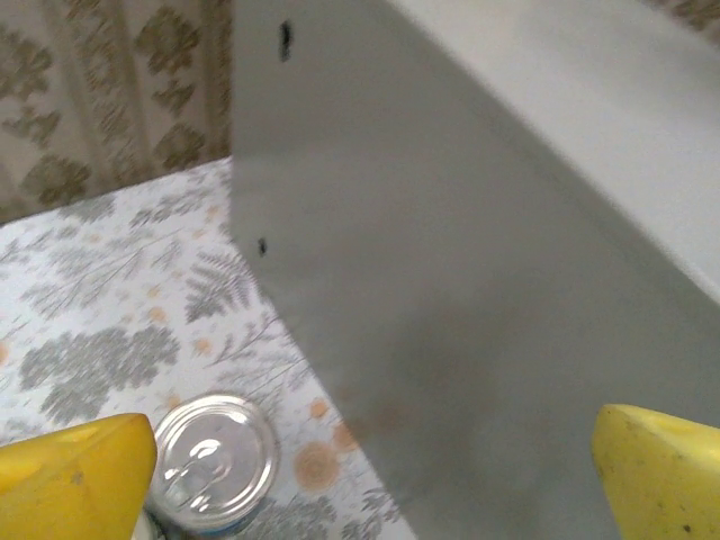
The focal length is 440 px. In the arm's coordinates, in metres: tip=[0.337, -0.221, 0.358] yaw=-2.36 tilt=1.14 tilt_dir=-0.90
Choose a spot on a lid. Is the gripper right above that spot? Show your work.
Lid: at (216, 469)
Spot straight below the gripper: below the image
Error right in the image ≈ -0.046 m
Error up in the image ≈ 0.046 m
Image right, in the arm's axes = (cos(yaw), sin(yaw)) = (cos(-2.36), sin(-2.36)) = (-0.710, -0.704)
Image up, in the arm's axes = (-sin(yaw), cos(yaw)) = (0.704, -0.710)
Move = error right × image right + error up × image up = -0.046 × (-0.710, -0.704) + 0.046 × (0.704, -0.710) = (0.065, 0.000) m
Target = tip + move = (0.337, -0.221) + (0.065, 0.000) = (0.402, -0.221) m
Length of the move = √(0.065² + 0.000²) = 0.065 m
Lined up (within 0.02 m)? 0.065 ≥ 0.02, so no
